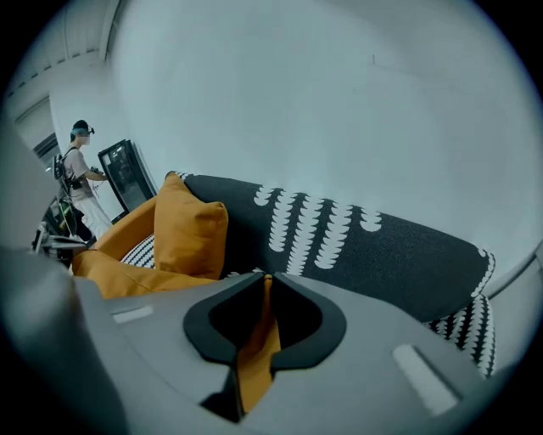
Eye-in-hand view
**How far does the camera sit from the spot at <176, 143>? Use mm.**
Looks like 502 mm.

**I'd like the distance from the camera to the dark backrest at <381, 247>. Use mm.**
The depth is 218 mm.

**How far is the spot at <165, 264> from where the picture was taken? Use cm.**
Its depth is about 26.9 cm.

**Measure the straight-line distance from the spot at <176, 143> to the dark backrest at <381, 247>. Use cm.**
Estimated: 87.6 cm.

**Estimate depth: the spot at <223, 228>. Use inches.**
I'd say 11.0 in.

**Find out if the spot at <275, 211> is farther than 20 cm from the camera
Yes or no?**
yes

